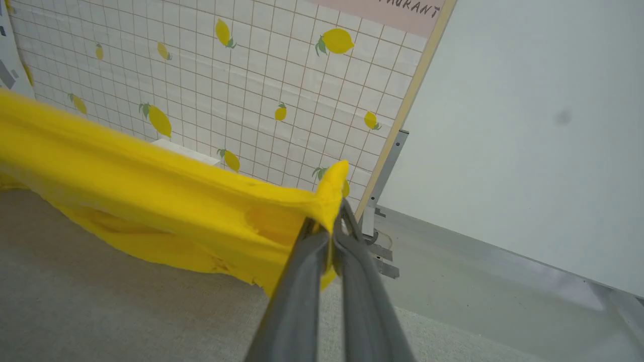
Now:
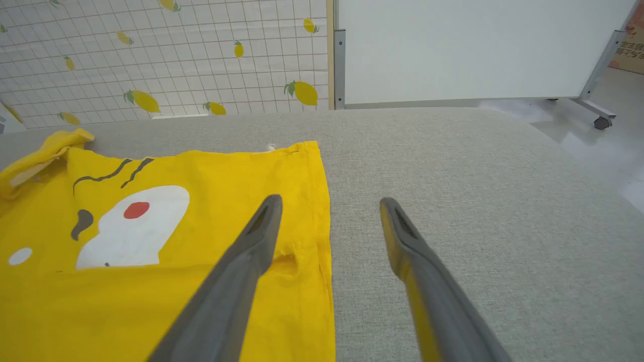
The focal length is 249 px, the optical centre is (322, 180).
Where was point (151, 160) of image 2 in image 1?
out of view
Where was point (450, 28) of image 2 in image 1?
[530, 177]
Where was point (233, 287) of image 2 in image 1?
on the gripper
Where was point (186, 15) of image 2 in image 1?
[238, 55]
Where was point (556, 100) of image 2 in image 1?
[614, 291]
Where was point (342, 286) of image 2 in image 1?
out of view
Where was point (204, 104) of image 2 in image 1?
[219, 150]
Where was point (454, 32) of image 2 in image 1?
[533, 183]
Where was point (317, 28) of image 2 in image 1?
[378, 126]
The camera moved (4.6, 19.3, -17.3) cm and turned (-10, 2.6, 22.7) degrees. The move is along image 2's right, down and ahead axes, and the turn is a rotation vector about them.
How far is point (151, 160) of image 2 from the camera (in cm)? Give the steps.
In image 1: out of view, so can't triangulate
Depth by eye ≈ 29.5 cm
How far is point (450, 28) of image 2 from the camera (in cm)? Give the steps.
In image 1: (530, 177)
Lens distortion: small
Without the rotation = (530, 177) rotated by (10, -2.6, -22.7) degrees = (495, 56)
Disparity in x = 495 − 450 = 45 px
Pixels from centre = 495 − 322 = 173 px
Depth = (focal length × move right − pixels from centre × move ahead) ÷ disparity = (249 × 4.6 − 173 × (-17.3)) ÷ 45 = (1145.4 − (-2992.9)) ÷ 45 = 4138.3 ÷ 45 = 92.0 cm
